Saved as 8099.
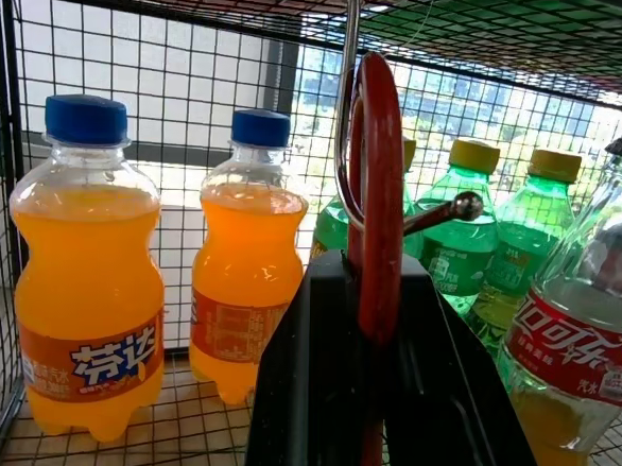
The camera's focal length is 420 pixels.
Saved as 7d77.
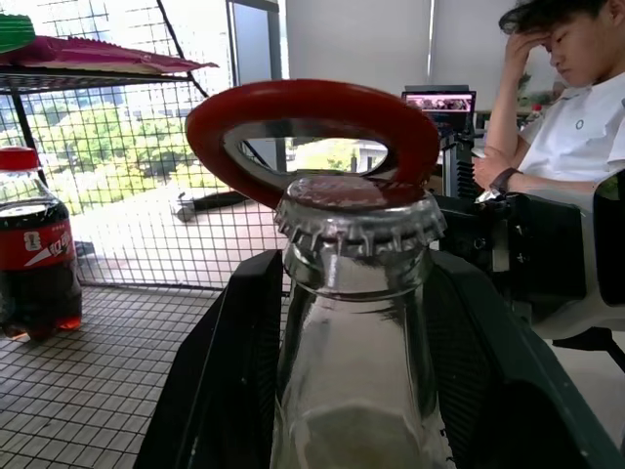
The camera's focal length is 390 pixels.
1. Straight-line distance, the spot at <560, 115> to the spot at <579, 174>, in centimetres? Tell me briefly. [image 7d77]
Somewhere around 15.2 centimeters.
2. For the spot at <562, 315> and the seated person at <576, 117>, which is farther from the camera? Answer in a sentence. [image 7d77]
The seated person at <576, 117> is deeper.
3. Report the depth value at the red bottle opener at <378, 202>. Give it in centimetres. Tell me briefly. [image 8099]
Looks like 5.8 centimeters.
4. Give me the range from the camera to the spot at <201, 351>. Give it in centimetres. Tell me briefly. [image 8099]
Maybe 26.3 centimeters.
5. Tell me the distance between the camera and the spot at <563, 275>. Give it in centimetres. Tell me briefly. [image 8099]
Somewhere near 18.5 centimeters.
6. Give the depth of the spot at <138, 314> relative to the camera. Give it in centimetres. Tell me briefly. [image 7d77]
Roughly 34.5 centimeters from the viewpoint.
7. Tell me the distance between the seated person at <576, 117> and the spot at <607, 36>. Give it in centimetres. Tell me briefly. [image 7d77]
About 17.4 centimeters apart.
